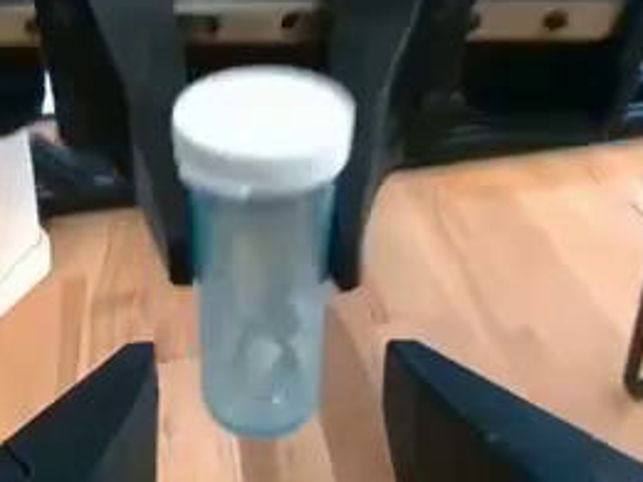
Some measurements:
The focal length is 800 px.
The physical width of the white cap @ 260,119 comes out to 2.6 centimeters.
